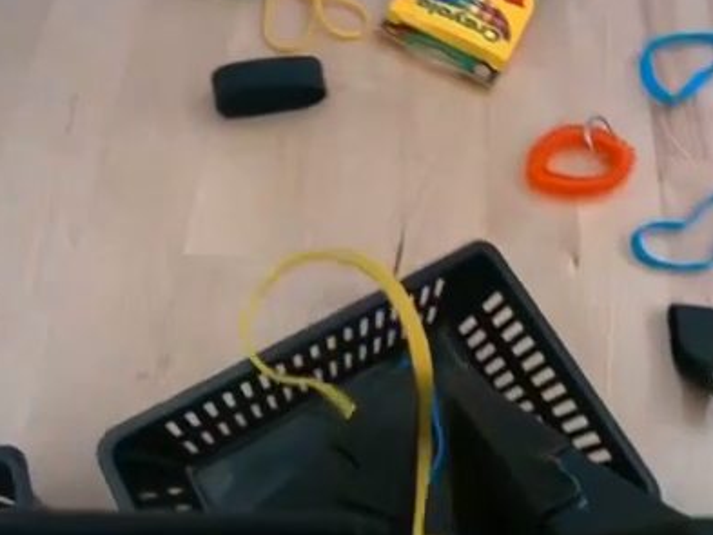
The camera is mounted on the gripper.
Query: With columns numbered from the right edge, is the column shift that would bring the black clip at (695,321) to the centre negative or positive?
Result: positive
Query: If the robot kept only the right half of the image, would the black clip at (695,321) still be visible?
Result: yes
